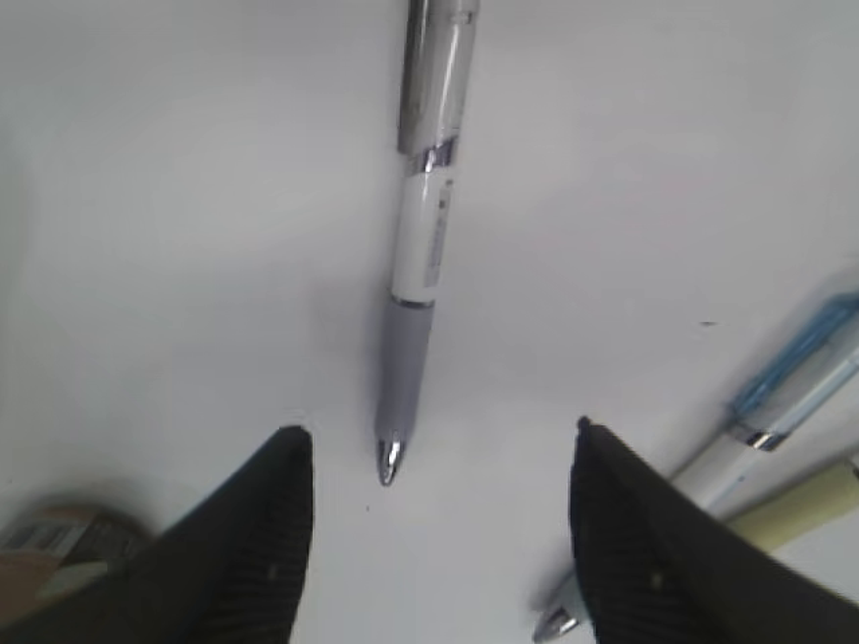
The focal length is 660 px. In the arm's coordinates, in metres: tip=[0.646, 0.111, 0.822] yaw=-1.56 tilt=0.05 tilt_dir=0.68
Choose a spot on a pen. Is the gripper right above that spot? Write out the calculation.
Pen: at (443, 26)
Going straight down, the gripper lands at: (446, 347)
Gap right in the image ≈ -0.002 m
Gap up in the image ≈ 0.079 m
Image right, in the arm's axes = (cos(yaw), sin(yaw)) = (cos(-1.56), sin(-1.56)) = (0.011, -1.000)
Image up, in the arm's axes = (-sin(yaw), cos(yaw)) = (1.000, 0.011)
Move = gap right · image right + gap up · image up = -0.002 · (0.011, -1.000) + 0.079 · (1.000, 0.011) = (0.079, 0.003) m
New position = tip + move = (0.646, 0.111) + (0.079, 0.003) = (0.725, 0.114) m
Length of the move = √(0.079² + 0.003²) = 0.079 m
Lined up (within 0.02 m)? 0.079 ≥ 0.02, so no
